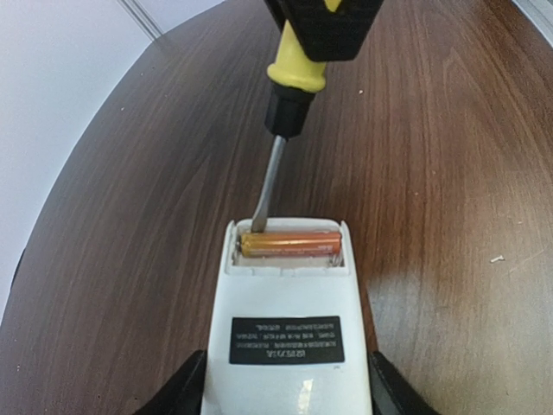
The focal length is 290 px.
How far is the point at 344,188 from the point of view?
0.150m

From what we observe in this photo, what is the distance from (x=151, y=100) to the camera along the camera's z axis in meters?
0.353

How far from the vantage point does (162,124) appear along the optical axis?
29.2 centimetres

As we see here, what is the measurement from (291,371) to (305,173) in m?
0.113

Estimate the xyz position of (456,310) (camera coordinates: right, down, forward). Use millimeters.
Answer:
(69, 38, 98)

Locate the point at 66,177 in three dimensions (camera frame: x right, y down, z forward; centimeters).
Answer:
(-37.4, -6.6, 40.2)

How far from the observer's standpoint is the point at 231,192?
0.610 ft

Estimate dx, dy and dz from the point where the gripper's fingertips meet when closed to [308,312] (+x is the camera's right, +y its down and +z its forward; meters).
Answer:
(0.007, -0.021, 0.001)

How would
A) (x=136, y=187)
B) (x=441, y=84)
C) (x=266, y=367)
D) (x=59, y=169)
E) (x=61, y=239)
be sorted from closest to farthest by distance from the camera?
(x=266, y=367) → (x=441, y=84) → (x=136, y=187) → (x=61, y=239) → (x=59, y=169)

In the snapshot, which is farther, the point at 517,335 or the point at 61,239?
the point at 61,239

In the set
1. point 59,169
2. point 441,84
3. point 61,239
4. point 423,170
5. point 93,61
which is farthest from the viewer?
point 93,61

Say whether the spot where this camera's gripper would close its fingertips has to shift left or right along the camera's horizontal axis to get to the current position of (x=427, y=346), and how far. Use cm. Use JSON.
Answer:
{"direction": "right", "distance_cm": 5.5}

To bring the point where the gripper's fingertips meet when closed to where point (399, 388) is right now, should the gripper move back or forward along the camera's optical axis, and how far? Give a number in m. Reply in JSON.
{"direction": "back", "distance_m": 0.027}

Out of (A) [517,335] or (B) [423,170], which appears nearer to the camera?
(A) [517,335]

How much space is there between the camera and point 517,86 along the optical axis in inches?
5.04

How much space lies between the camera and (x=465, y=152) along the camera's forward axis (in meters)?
0.127

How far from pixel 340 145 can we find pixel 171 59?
406mm

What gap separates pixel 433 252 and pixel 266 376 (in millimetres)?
85

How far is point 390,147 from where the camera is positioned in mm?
150

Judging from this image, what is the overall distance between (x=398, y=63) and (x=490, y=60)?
6.8 cm

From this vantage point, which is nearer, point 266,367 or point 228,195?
point 266,367

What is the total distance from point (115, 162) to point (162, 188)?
0.137 m

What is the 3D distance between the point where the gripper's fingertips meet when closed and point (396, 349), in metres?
0.045

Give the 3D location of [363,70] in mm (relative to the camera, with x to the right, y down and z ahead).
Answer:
(58, -107, 190)

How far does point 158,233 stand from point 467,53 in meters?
0.261

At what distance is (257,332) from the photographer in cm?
8.9

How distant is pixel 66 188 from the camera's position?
1.217ft
